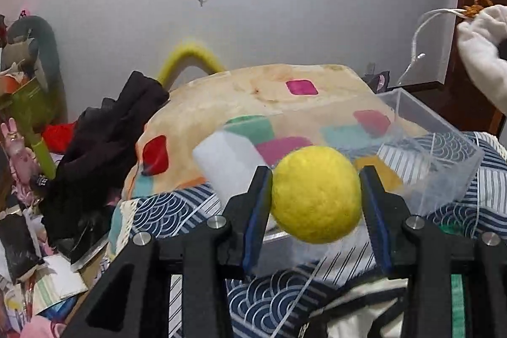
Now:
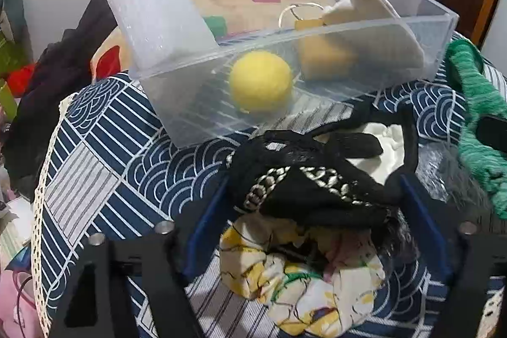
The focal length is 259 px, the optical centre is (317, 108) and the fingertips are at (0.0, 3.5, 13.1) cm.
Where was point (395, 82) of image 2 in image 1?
[430, 209]
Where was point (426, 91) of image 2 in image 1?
[454, 213]
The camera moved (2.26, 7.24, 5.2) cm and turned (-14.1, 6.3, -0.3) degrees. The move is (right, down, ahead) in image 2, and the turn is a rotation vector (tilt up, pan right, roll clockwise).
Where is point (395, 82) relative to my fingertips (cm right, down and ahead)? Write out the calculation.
Match in image 1: (430, 209)
Lens distortion: too large to triangulate
Depth: about 23.3 cm
Right of the camera: about 7.3 cm
Down from the camera: about -2.4 cm
Offset = (right, down, depth) - fingertips = (7.3, -2.4, 23.3) - (0.0, 3.5, 13.1) = (7.3, -5.9, 10.2) cm
Between the fingers? no
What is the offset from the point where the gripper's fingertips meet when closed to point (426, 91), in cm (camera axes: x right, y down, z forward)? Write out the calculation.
Match in image 1: (454, 213)
Lens distortion: too large to triangulate
Depth: about 23.3 cm
Right of the camera: about 10.4 cm
Down from the camera: about -1.6 cm
Offset = (right, down, depth) - fingertips = (10.4, -1.6, 23.3) - (0.0, 3.5, 13.1) = (10.4, -5.1, 10.2) cm
Between the fingers? no
